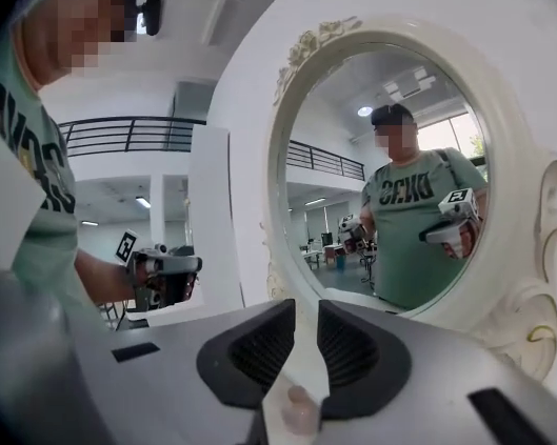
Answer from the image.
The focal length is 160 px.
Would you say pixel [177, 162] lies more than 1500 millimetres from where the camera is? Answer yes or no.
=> yes
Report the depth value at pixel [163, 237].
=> ~2611 millimetres
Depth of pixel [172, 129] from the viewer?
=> ~3048 millimetres
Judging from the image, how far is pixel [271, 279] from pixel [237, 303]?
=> ~650 millimetres
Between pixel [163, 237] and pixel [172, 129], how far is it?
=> ~2399 millimetres
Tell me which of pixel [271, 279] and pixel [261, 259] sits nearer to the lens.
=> pixel [271, 279]
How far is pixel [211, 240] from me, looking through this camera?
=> ~976 millimetres
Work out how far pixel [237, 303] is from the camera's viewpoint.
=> ~990 millimetres
